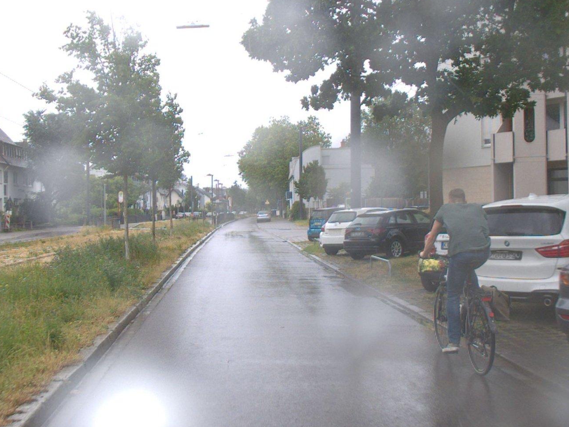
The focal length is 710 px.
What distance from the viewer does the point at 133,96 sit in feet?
53.9

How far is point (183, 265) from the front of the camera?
19.9 meters

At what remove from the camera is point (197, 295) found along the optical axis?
508 inches

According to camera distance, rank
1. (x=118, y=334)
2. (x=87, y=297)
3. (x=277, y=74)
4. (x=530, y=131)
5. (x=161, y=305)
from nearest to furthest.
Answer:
(x=118, y=334) → (x=87, y=297) → (x=161, y=305) → (x=277, y=74) → (x=530, y=131)

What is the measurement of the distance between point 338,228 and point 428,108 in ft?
29.6

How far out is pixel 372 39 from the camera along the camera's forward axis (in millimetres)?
16540

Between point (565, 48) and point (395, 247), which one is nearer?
point (565, 48)

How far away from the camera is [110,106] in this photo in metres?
15.9

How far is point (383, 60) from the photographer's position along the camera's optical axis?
16.1 metres

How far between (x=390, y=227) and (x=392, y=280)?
6148 millimetres

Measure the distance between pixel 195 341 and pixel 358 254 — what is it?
572 inches

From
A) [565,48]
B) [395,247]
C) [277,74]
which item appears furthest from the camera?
[395,247]

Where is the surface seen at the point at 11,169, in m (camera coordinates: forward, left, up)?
(75.38, 29.52, 4.55)

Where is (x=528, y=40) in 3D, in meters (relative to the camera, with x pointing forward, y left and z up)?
(16.56, -5.56, 3.77)

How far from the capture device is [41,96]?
1626 centimetres

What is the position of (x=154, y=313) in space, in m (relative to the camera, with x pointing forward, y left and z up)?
(10.56, 1.94, -1.42)

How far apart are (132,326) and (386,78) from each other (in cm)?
965

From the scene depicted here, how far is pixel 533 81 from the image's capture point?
16.6 m

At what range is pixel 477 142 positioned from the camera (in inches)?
1395

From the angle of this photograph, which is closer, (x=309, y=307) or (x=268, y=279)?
(x=309, y=307)

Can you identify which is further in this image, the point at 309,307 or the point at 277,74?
the point at 277,74

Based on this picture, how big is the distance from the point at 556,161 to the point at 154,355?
29.3m

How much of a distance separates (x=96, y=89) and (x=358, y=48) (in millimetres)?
6187
